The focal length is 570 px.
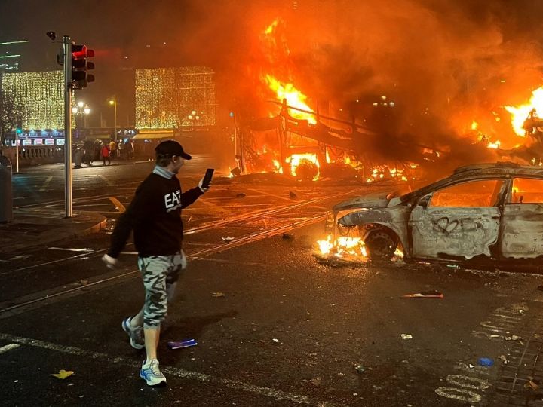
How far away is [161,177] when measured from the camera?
4082mm

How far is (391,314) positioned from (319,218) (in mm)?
6533

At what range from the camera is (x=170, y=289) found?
431cm

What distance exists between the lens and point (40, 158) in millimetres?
39335

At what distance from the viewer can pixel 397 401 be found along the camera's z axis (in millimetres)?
3668

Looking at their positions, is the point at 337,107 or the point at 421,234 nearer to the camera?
the point at 421,234

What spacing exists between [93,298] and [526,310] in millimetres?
4477

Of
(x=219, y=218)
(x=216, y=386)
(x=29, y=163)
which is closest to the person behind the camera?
(x=216, y=386)

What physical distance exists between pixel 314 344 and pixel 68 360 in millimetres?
1926

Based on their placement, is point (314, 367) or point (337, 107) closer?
point (314, 367)

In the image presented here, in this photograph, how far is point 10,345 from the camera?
185 inches

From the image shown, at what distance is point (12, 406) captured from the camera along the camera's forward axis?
3.59 metres

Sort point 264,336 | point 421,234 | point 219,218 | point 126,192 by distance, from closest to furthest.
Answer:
point 264,336
point 421,234
point 219,218
point 126,192

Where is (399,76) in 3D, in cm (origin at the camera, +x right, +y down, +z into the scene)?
(496, -493, 2224)

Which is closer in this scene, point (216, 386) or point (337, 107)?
point (216, 386)

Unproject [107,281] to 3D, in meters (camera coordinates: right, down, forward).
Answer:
(-1.97, 0.94, 6.92)

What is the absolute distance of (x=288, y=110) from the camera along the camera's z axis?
72.9 ft

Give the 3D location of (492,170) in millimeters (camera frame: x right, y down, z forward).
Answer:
(2828, -421, 7337)

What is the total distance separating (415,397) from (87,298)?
3798mm

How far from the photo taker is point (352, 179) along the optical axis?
834 inches

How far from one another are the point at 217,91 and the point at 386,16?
961cm

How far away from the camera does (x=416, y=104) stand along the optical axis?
22199 millimetres

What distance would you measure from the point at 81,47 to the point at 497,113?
50.9ft
